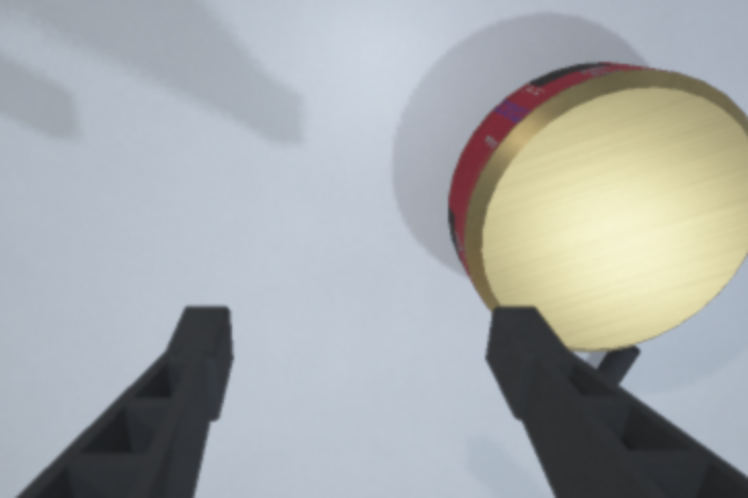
Query: What's the fingertip-to-target distance if the target is the can @ 609,200? Reply in plain English.
Result: Right now, the can @ 609,200 is 8.5 centimetres from the gripper tips.
Query: Tool tip moves 4 centimetres along its heading. Still short of the spot at pixel 66,64 afterwards? (yes/no)
Result: yes
Query: Operator question: is the spot at pixel 479,291 to the gripper's left in this view? (yes/no)
Result: no
